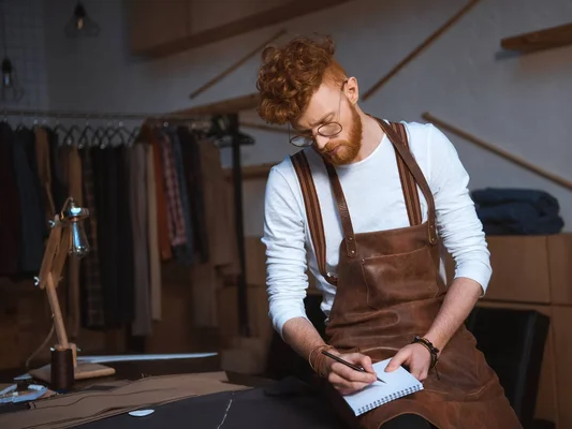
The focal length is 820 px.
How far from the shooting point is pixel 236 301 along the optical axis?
17.2 ft

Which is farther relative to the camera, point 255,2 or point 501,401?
point 255,2

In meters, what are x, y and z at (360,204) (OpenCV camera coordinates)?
(0.17, -0.02, 1.92)

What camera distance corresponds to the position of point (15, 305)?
4.84m

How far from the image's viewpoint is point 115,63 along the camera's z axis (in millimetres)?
6993

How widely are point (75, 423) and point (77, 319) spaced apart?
281 cm

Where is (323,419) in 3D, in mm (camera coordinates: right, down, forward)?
(79, 434, 1720)

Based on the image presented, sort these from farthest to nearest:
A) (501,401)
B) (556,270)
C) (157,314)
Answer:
(157,314) → (556,270) → (501,401)

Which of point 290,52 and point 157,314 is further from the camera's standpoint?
point 157,314

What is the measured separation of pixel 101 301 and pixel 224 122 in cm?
130

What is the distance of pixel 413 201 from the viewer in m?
1.91

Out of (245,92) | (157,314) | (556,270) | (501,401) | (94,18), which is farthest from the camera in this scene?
(94,18)

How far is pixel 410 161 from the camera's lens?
75.2 inches

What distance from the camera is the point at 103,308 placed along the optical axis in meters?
4.55

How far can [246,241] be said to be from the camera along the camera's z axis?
17.1 ft

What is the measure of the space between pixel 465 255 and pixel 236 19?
3549 millimetres

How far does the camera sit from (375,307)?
1.80 m

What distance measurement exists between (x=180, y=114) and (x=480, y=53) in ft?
6.27

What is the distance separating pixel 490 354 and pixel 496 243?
516mm

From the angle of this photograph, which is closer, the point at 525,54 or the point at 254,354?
the point at 525,54

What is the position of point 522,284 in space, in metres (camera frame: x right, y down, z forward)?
(1.01, 0.30, 3.48)

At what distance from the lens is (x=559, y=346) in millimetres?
3376

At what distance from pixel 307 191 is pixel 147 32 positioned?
4.40m
